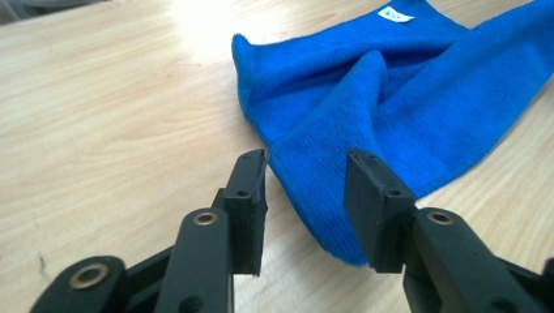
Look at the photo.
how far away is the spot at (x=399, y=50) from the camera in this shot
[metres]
0.237 m

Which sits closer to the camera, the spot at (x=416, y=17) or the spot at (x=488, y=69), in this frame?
The spot at (x=488, y=69)

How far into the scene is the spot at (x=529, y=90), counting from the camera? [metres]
0.217 m

